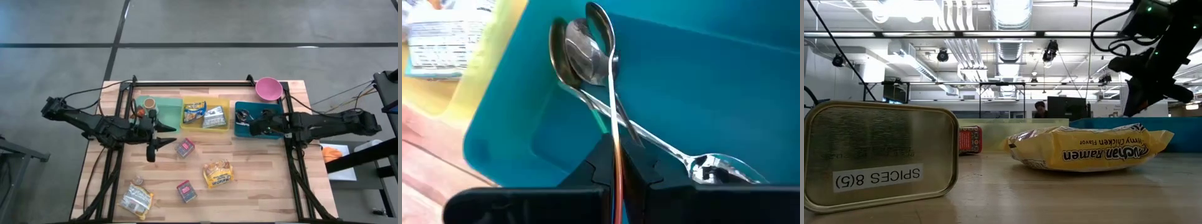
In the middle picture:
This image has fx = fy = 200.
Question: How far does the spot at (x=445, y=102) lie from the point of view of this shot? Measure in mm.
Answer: 250 millimetres

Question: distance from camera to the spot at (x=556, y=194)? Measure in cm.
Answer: 3.5 centimetres

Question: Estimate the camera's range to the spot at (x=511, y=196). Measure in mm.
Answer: 35 millimetres

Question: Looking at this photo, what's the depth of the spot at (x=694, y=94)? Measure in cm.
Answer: 17.0 centimetres

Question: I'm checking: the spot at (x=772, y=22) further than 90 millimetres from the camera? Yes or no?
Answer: yes

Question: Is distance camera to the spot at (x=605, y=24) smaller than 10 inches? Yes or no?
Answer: yes

